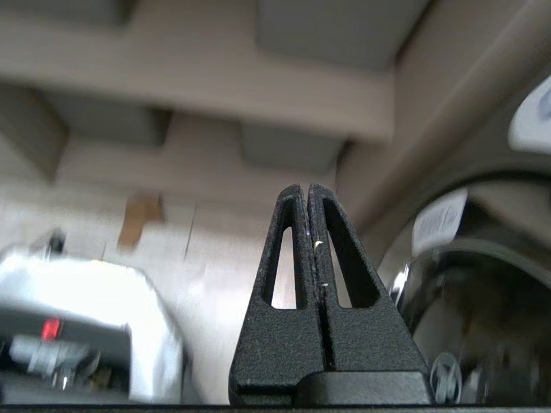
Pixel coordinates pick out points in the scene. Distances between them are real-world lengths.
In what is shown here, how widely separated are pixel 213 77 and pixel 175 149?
1.396ft

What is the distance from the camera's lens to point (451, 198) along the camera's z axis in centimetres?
40.1

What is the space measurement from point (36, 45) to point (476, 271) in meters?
0.712

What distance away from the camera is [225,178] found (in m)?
0.998

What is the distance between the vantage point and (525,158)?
300mm

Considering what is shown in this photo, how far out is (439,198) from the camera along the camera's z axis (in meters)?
0.429

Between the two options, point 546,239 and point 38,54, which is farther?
point 38,54

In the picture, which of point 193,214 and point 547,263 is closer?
point 547,263

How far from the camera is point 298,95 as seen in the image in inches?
24.66

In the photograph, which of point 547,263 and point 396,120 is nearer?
point 547,263

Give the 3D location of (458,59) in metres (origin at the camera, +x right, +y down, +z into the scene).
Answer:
(0.211, -0.170, 0.427)

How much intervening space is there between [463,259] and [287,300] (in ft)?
2.027

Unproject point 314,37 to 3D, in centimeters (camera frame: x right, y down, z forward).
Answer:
(6.1, -26.4, 58.2)

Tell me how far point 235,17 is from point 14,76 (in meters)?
0.379

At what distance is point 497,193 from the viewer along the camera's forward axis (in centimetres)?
33.7

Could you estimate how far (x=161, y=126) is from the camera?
94.2cm

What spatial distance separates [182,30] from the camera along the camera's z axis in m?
0.650

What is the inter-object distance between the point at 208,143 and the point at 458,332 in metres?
0.805

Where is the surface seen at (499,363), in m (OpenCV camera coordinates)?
(0.192, 0.135, 0.317)

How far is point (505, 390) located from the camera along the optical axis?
0.305 metres

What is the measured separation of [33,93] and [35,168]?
17.8 cm

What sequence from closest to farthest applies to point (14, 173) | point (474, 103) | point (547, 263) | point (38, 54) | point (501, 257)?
point (547, 263) → point (501, 257) → point (474, 103) → point (38, 54) → point (14, 173)

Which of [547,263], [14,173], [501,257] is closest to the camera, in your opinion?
[547,263]
